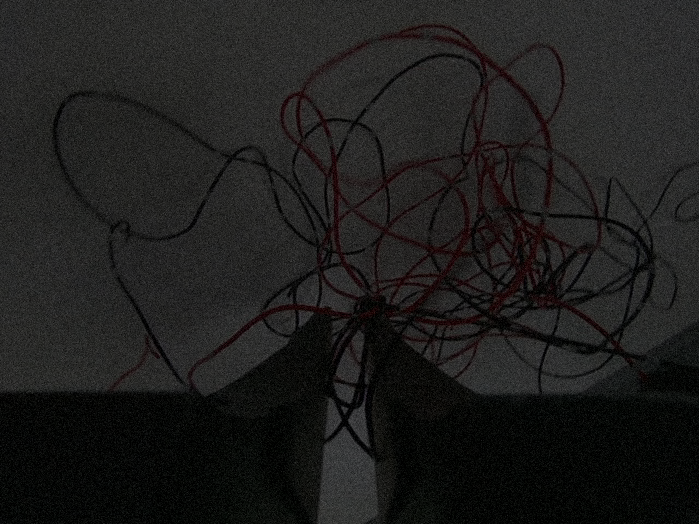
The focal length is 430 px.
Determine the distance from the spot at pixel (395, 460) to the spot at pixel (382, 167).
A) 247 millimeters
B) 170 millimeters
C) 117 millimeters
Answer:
B
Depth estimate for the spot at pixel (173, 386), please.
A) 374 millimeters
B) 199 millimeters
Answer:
B
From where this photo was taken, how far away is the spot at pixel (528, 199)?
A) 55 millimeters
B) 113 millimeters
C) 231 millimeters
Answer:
C
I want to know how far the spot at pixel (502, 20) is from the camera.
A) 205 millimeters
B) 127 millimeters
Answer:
A
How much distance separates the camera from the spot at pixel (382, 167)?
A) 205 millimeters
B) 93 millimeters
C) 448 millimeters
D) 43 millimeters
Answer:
A
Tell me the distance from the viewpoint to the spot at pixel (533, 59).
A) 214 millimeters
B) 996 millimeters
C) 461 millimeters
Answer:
A
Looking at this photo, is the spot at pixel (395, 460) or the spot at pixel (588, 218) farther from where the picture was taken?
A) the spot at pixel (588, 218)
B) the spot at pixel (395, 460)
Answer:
A
